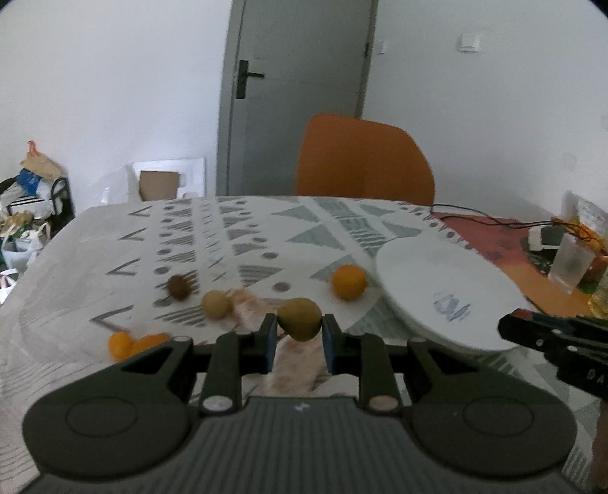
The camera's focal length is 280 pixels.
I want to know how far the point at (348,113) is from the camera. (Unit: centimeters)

166.5 cm

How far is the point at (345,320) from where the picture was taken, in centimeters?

27.3 cm

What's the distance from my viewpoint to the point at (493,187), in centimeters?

86.1 cm

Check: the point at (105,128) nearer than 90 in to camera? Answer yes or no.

Yes

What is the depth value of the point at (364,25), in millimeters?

1349 mm

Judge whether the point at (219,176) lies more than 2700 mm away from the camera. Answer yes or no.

No

